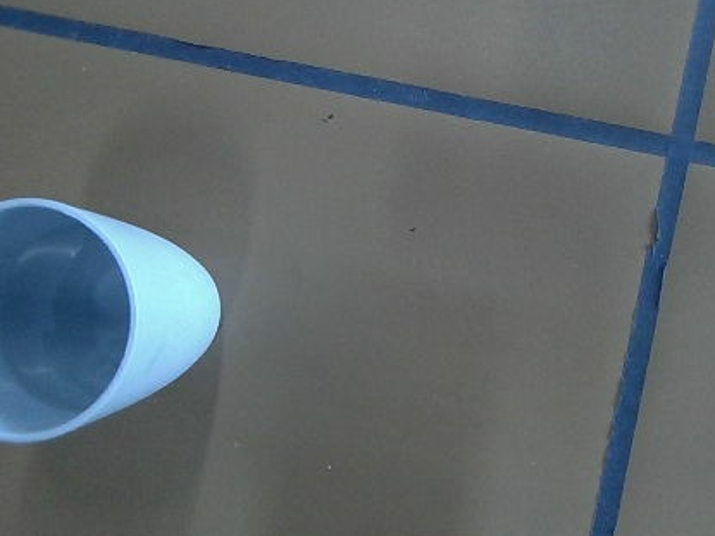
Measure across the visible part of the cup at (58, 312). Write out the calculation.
Actual size ≈ 7.8 cm
Edge pixels: (7, 201), (106, 415)
Size in pixels = √((106 - 7)² + (415 - 201)²) = 236 px
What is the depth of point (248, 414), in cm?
35.7
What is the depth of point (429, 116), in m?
0.363
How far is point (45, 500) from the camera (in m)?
0.361
